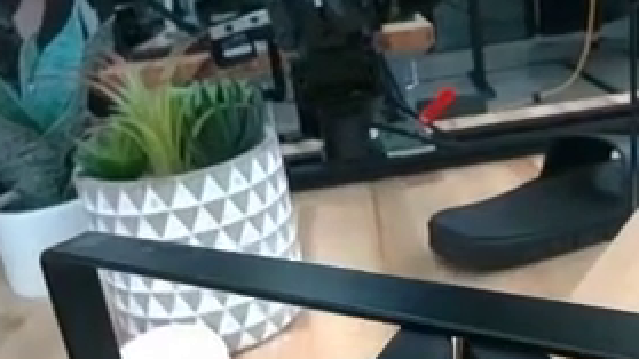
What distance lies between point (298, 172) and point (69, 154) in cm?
22.9

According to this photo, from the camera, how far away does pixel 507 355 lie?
86 mm

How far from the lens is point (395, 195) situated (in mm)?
717

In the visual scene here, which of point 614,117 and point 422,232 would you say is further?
point 614,117

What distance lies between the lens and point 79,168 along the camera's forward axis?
49.0cm

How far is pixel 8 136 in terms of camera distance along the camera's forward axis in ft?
1.903

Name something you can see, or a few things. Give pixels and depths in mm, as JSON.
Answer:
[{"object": "triangle-patterned pot", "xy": [193, 216], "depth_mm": 454}]

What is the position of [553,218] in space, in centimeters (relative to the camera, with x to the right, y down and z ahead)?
(17.5, 2.9, 54.5)

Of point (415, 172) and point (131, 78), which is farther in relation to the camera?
point (415, 172)

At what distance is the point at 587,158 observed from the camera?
0.617 m

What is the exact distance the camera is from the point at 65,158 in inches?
24.58

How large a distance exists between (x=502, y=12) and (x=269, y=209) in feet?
16.391

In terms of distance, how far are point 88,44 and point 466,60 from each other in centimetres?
486.0

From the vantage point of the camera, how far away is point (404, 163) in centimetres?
76.6

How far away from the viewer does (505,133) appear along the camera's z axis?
0.818 meters

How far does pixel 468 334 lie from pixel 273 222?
39.9 cm

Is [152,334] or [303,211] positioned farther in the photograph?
[303,211]

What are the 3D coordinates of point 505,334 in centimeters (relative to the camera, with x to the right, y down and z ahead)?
(2.3, 1.9, 9.1)
